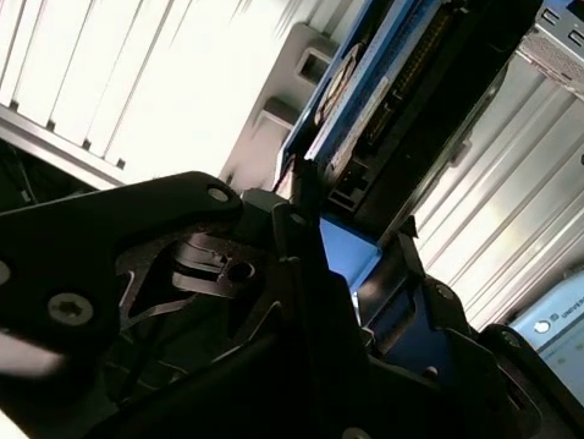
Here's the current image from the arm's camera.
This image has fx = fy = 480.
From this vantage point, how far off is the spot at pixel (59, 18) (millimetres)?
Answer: Somewhere near 472 mm.
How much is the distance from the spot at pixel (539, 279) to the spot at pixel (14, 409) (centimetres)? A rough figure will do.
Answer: 60 cm or so.
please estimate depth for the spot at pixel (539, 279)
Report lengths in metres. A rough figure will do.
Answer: Roughly 0.56 m.
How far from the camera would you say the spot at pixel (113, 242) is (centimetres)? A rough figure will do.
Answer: Looks like 8 cm.
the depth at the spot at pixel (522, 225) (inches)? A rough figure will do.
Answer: About 21 in from the camera.
